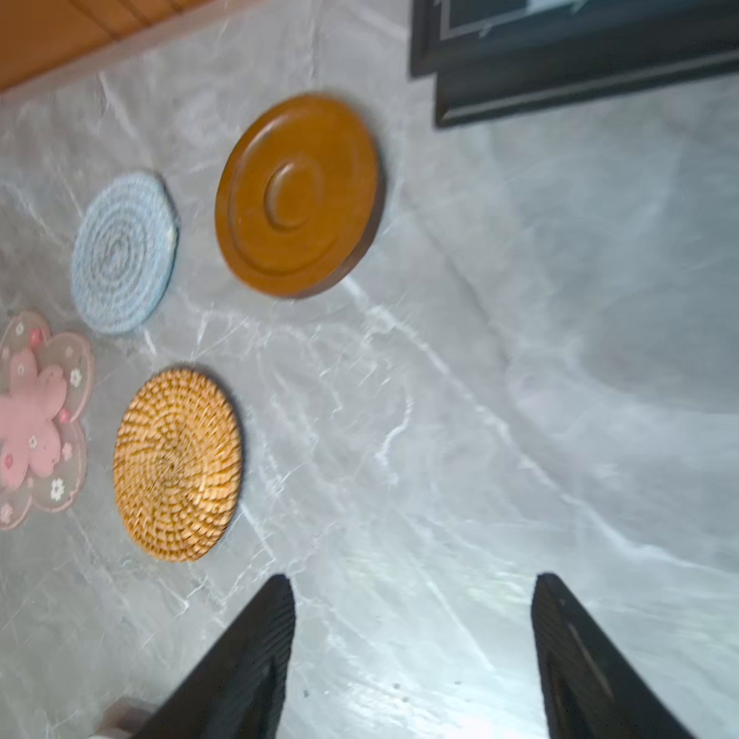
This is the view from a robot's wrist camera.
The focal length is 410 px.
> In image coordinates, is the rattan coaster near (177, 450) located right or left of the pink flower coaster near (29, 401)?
Right
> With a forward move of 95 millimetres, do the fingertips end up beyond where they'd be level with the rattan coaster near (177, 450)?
Nope
